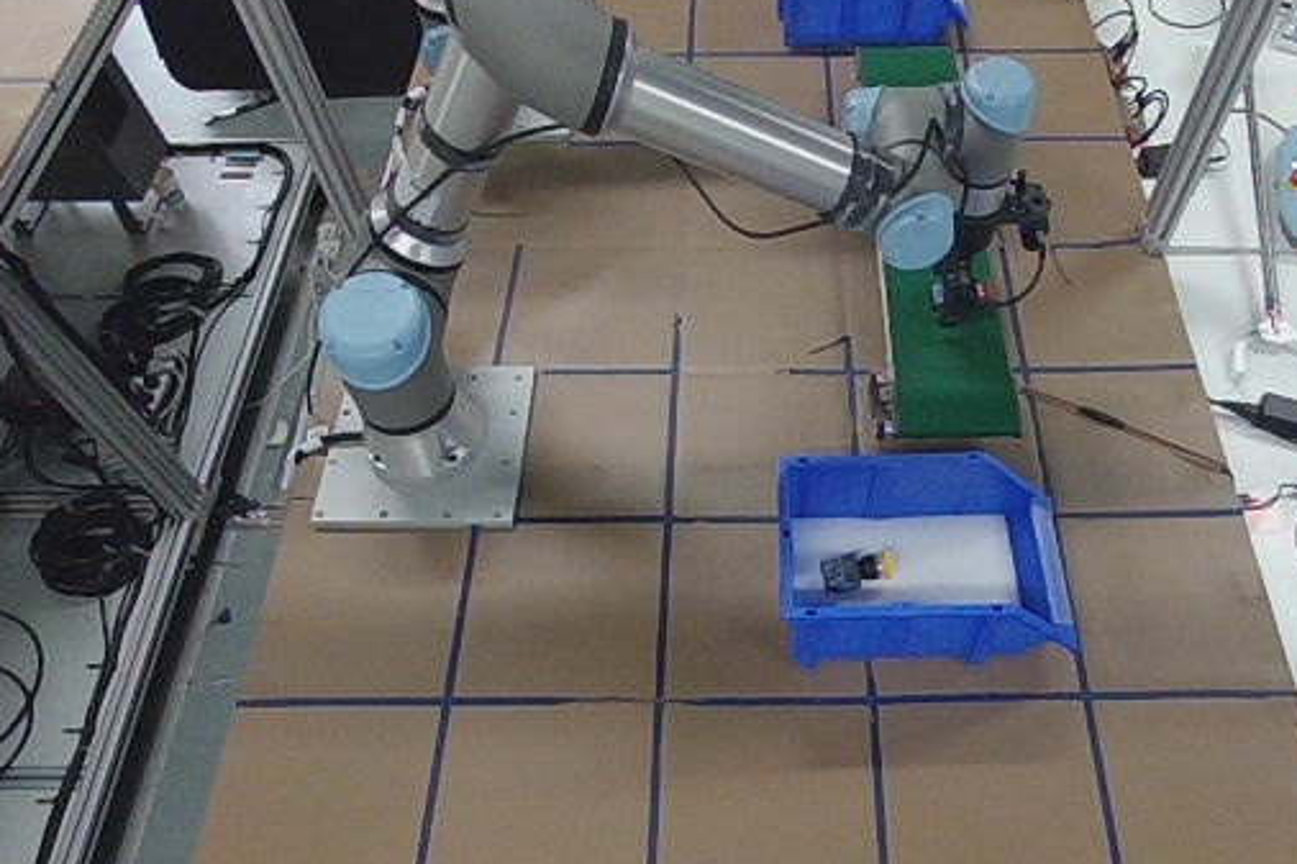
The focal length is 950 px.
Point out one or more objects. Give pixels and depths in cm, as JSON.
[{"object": "yellow mushroom push button", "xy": [842, 573], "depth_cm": 108.1}, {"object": "red black wire pair", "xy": [1095, 416], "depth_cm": 125.1}, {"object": "aluminium frame post", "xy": [1254, 14], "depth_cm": 109.8}, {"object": "black power adapter", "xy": [1280, 414], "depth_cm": 132.5}]
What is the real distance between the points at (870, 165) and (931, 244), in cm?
9.5
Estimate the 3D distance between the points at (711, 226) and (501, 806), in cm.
90.1
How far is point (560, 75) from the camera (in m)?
0.766
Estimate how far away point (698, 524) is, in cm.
117.8
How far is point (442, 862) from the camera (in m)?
0.978
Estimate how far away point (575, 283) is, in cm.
138.3
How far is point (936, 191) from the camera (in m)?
0.903
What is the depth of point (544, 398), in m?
1.275
